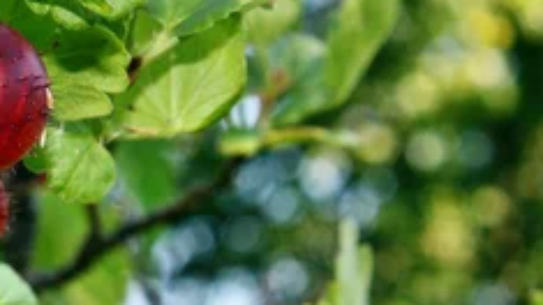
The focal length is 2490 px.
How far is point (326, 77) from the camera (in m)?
0.358
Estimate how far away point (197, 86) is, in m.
0.294
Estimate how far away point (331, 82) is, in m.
0.358
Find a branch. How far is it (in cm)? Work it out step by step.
Position in the image: (139, 227)
Opposite edges: (33, 287), (241, 165)
Size in pixels = sqrt((241 - 33)^2 + (287 - 165)^2) = 241 px
Real size: about 3.7 cm
Depth = focal length * real size / size in pixels = 2490 * 3.7 / 241 = 38.2 cm
